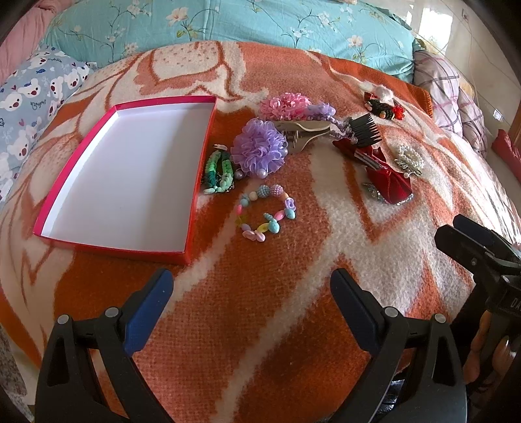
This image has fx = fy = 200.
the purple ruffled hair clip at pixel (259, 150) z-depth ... 22 centimeters
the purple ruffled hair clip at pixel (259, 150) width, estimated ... 6 centimeters
